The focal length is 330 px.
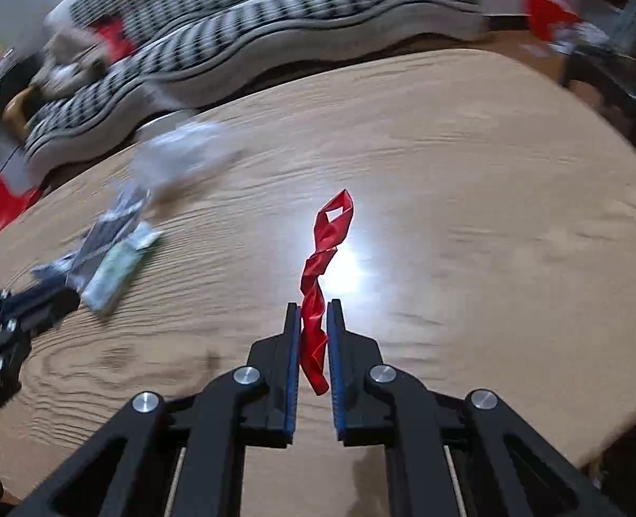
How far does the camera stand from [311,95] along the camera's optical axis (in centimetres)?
39.7

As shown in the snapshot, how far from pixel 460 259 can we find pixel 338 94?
27.9cm

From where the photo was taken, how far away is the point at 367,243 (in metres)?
0.246

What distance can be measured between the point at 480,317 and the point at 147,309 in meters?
0.265

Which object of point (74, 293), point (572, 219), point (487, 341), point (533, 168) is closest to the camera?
point (74, 293)

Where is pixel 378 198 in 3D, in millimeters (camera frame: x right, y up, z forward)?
(51, 51, 269)

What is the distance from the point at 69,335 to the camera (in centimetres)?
26.2

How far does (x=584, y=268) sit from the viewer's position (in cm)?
18.5

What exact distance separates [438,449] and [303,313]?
0.071 meters

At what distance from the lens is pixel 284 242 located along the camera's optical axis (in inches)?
10.45

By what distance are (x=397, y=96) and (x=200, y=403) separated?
38.8 centimetres

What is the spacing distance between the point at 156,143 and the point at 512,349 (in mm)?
368

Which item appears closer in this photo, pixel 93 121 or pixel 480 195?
pixel 480 195

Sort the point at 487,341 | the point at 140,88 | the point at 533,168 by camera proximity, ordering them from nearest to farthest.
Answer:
the point at 487,341 < the point at 533,168 < the point at 140,88

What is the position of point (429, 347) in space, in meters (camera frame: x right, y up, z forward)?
(0.070, -0.056, 0.191)

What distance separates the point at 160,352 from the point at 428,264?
21.6 cm

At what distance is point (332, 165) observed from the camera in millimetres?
306

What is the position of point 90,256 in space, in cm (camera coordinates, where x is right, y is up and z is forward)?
(-24.7, -0.3, 29.2)

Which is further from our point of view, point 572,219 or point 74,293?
point 572,219

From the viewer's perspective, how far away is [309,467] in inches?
6.51

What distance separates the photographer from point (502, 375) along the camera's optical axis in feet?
0.550

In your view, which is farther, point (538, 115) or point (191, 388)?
point (538, 115)

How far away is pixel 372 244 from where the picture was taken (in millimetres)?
244
